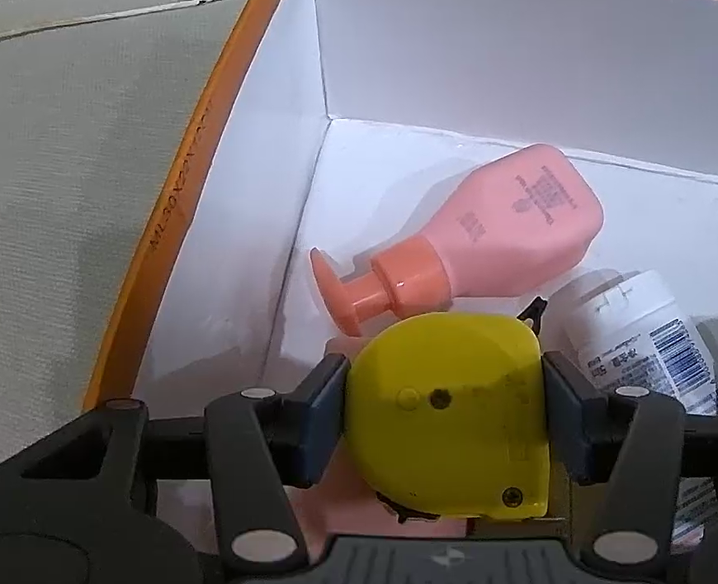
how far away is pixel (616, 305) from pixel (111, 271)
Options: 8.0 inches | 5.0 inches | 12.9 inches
8.0 inches
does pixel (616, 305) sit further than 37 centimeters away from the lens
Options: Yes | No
No
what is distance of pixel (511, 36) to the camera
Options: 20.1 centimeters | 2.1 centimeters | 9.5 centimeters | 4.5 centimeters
20.1 centimeters
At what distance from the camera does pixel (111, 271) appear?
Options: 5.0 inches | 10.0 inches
10.0 inches
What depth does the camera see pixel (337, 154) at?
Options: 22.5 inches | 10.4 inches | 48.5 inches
10.4 inches
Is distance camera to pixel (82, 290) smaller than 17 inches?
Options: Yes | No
Yes
